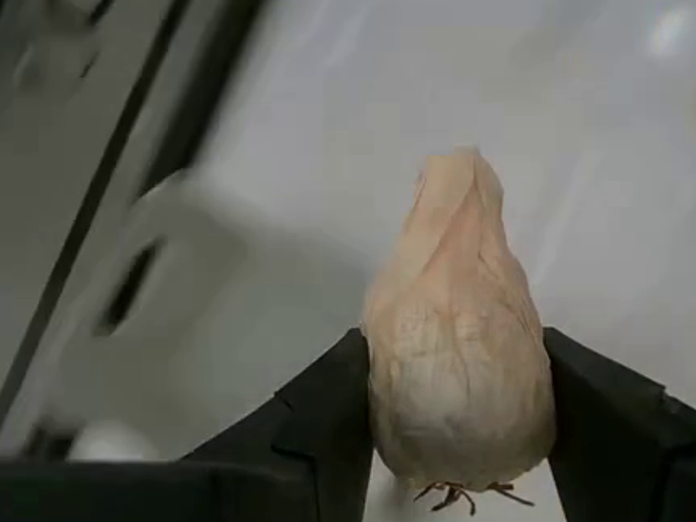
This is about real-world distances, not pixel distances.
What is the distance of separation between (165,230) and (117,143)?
5.074 ft

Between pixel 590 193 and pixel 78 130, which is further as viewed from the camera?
pixel 78 130

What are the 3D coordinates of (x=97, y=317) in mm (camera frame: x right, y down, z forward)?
(-130, 30, 288)

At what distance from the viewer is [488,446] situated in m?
0.081

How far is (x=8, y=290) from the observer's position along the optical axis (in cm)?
178.5

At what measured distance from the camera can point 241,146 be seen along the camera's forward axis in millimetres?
356

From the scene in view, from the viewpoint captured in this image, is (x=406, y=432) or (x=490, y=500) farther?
(x=490, y=500)

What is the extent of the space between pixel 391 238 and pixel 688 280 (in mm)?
153

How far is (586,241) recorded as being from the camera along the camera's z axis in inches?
9.97

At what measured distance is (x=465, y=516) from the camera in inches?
10.13

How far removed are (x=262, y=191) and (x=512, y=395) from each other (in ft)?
0.921

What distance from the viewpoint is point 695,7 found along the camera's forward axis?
24.8 centimetres

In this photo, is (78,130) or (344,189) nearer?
(344,189)

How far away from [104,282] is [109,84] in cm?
166.8

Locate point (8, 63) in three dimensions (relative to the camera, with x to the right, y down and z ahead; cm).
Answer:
(-117.4, -68.6, 196.0)

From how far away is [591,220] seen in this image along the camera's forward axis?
254mm

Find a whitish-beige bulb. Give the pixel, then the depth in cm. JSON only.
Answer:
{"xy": [457, 354], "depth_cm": 8.3}

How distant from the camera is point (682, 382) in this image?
8.85 inches
